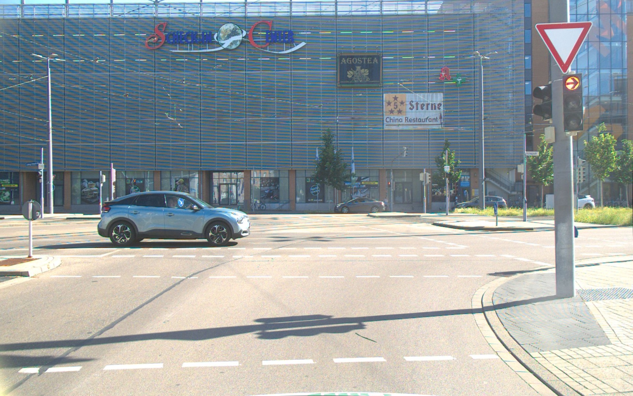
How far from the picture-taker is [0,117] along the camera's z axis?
63.3 m

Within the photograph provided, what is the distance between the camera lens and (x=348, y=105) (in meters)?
62.7

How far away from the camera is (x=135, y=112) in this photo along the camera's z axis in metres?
63.2

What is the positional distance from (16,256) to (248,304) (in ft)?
25.7

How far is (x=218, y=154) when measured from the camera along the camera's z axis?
62752 mm

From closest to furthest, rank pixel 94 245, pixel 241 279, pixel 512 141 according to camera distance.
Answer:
pixel 241 279, pixel 94 245, pixel 512 141

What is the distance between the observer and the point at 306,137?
62664mm

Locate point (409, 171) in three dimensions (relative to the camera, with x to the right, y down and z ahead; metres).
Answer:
(10.74, -2.74, 65.18)

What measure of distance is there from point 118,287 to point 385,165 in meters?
55.1

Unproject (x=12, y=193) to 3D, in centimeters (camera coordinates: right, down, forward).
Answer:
(-3713, -9, 6381)

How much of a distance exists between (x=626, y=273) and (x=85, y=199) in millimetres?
63246

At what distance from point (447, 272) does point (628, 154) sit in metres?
54.8

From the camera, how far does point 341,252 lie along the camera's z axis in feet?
45.5

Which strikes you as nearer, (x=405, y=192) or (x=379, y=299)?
(x=379, y=299)

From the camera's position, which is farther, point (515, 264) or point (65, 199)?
point (65, 199)

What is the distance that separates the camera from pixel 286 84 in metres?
62.6

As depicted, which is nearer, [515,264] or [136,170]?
[515,264]

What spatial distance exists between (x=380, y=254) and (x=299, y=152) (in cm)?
4962

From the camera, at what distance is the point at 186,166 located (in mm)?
62744

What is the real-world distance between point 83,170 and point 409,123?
38.9 meters

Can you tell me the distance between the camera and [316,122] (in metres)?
62.6

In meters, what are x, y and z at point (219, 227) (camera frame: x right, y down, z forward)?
(-2.95, 0.90, 15.29)

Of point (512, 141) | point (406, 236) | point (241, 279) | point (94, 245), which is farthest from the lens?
point (512, 141)
